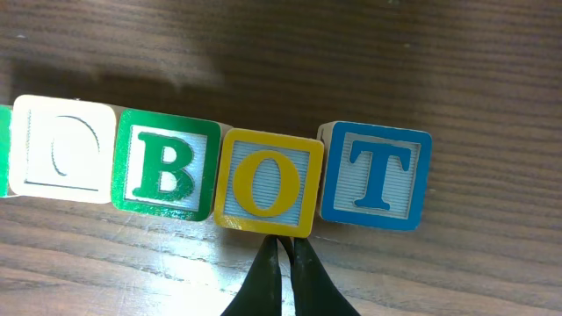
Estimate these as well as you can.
The cube at (268, 183) is roughly 2.9 cm across.
